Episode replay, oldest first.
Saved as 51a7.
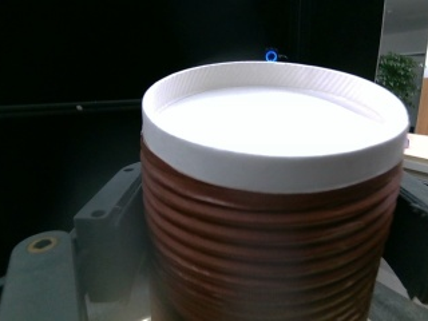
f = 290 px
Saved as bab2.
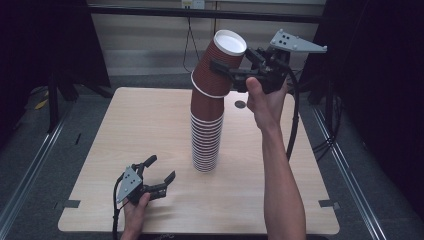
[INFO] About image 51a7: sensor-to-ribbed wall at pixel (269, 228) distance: 5.7cm
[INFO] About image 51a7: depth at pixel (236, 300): 6.4cm
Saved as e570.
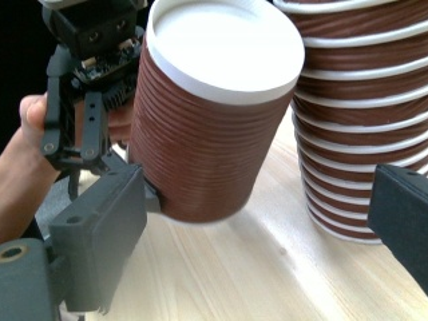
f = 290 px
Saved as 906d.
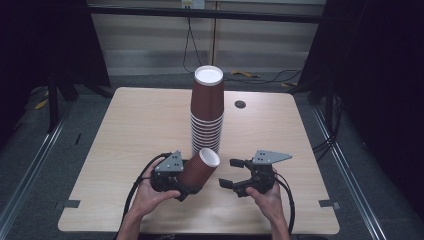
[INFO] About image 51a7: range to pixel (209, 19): 123.6cm
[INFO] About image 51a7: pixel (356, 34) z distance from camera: 117.3cm
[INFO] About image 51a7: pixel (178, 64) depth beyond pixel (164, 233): 117.0cm
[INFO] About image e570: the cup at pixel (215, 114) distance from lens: 10.5cm
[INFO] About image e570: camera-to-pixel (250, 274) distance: 20.7cm
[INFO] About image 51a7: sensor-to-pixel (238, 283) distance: 6.2cm
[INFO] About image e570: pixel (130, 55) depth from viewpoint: 19.6cm
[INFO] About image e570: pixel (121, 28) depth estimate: 18.5cm
